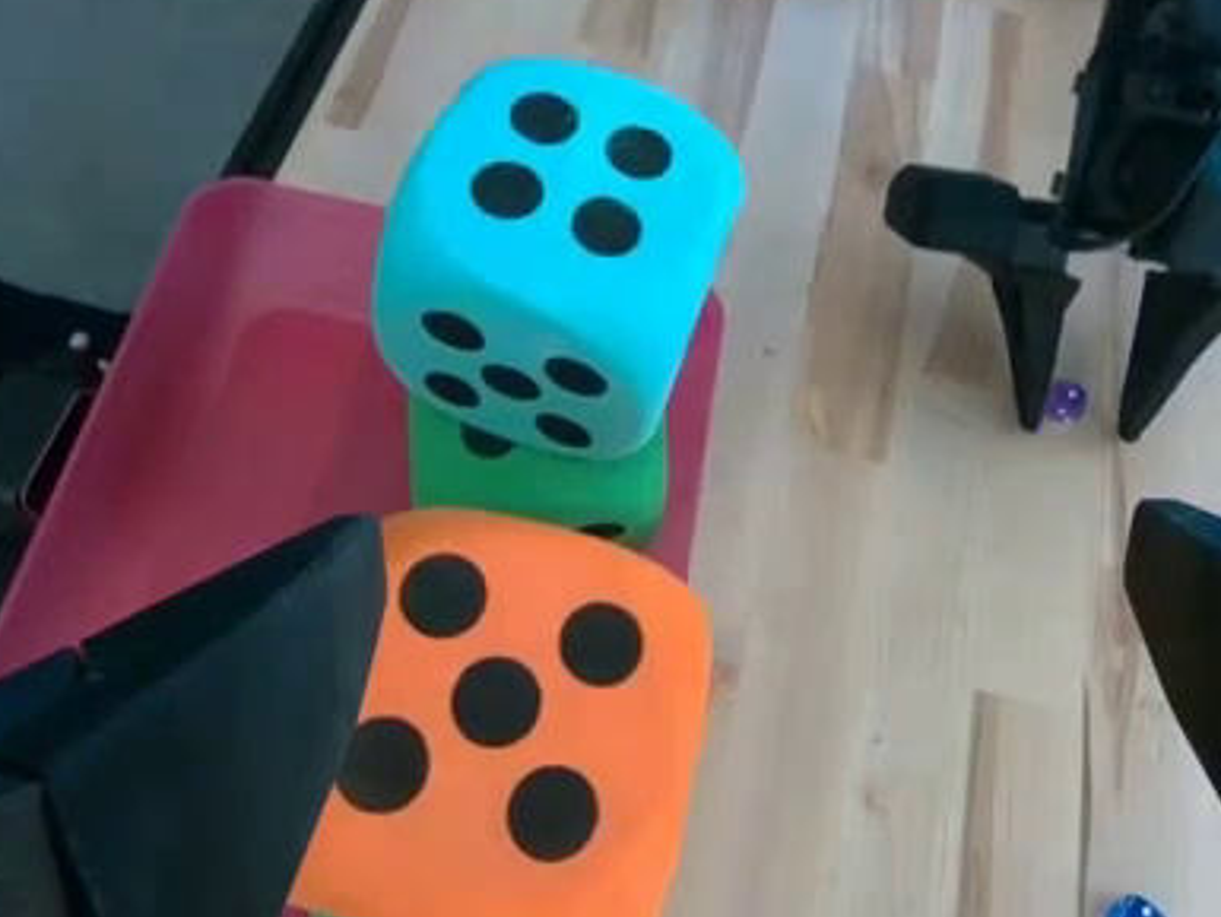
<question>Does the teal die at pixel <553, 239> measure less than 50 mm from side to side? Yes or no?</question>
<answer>No</answer>
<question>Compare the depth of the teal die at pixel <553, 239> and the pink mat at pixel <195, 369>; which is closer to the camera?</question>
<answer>teal die</answer>
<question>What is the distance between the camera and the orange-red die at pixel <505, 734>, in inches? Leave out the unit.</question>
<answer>7.6</answer>
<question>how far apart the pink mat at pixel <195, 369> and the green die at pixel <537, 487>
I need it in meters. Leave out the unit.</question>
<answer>0.150</answer>
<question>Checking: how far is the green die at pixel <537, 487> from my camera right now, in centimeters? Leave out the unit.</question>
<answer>30.4</answer>
